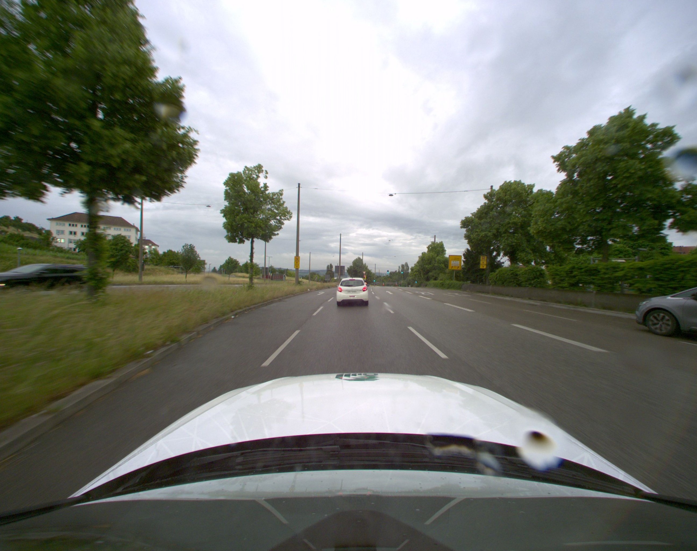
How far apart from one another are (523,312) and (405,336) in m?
8.10

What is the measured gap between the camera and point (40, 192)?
6.41 metres

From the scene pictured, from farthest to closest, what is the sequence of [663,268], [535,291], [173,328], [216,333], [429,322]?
[535,291] > [663,268] > [429,322] > [216,333] > [173,328]

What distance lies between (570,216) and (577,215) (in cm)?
71

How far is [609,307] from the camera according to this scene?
12.3 metres

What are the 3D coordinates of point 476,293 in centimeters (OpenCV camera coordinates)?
(1162, 182, 2468)

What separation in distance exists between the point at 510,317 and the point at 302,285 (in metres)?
23.6

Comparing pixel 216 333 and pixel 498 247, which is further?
pixel 498 247

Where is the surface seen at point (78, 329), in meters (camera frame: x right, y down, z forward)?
(-4.85, 0.96, 4.60)

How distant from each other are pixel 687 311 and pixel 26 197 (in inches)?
649

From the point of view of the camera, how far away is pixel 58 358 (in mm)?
3867

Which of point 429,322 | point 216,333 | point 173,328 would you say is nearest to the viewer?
point 173,328

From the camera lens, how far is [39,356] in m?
3.71

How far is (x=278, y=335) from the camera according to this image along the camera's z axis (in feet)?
22.7

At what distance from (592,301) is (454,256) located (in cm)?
2330

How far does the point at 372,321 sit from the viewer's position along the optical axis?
8.81m

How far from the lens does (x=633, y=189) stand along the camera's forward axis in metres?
14.1

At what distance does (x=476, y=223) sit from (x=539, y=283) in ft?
28.3

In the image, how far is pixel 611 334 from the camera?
23.4 feet

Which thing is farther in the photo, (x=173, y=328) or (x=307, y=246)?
(x=307, y=246)

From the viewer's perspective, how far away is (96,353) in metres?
4.07

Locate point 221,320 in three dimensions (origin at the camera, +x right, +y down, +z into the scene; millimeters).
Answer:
(-4538, 1568, 8957)
